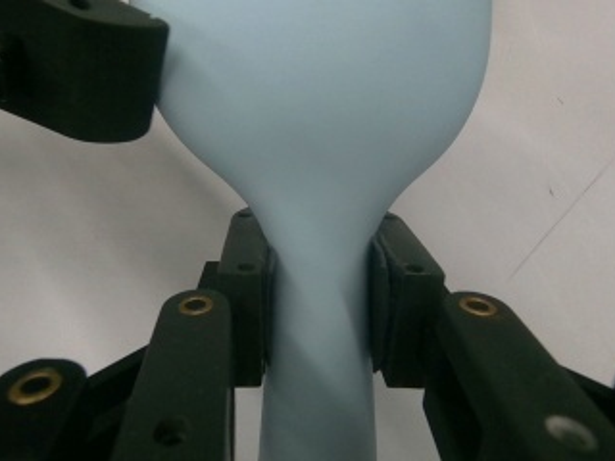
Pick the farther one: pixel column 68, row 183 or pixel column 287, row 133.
pixel column 68, row 183
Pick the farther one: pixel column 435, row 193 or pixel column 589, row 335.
pixel column 435, row 193
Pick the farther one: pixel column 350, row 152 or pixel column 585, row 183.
pixel column 585, row 183
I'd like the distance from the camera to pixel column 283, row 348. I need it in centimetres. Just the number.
8.6
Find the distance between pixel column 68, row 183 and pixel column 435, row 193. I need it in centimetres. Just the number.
17.6
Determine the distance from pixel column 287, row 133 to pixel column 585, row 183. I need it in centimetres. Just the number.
18.2
